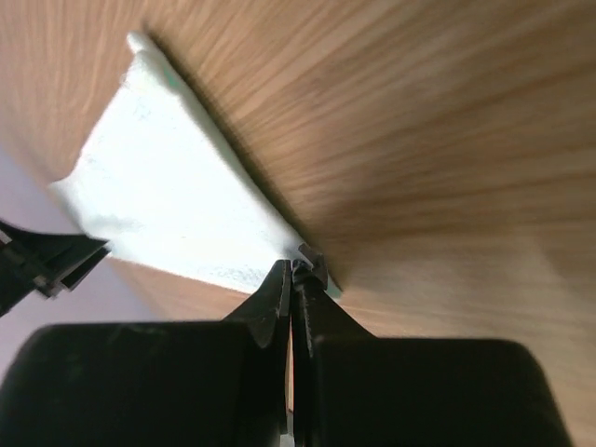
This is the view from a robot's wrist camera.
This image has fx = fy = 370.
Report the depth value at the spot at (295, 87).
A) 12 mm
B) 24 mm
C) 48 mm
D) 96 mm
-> D
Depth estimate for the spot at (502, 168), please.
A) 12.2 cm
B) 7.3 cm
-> B
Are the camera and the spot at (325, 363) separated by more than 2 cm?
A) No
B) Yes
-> B
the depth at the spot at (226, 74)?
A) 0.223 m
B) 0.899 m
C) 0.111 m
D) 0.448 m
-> C
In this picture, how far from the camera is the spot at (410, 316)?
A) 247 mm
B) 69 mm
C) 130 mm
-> C
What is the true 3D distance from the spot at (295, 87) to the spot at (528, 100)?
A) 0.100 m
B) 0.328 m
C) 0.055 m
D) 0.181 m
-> C
